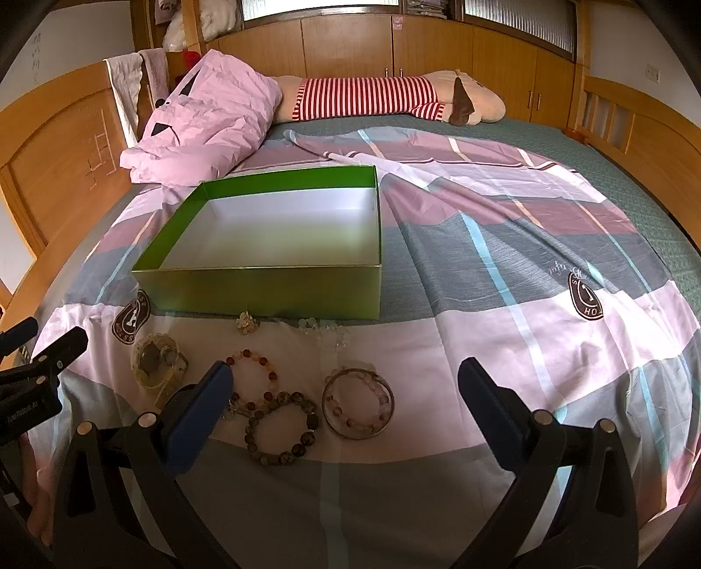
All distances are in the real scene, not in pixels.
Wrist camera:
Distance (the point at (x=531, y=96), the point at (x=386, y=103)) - 86.9 cm
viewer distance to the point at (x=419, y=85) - 77.1 cm
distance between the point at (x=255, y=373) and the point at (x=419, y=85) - 104.7 cm
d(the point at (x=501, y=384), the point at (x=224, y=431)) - 24.8 cm
